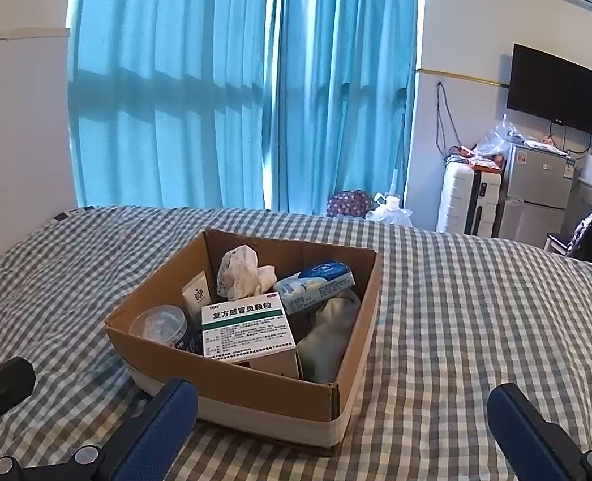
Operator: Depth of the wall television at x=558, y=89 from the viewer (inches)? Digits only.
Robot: 61.1
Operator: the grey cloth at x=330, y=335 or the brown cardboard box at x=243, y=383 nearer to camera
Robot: brown cardboard box
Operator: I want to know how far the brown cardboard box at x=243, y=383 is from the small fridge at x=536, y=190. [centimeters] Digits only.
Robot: 190.9
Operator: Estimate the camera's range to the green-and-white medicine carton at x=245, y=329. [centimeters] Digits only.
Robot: 28.7
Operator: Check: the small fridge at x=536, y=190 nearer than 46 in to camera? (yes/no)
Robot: no
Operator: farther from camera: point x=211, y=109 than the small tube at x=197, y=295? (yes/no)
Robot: yes
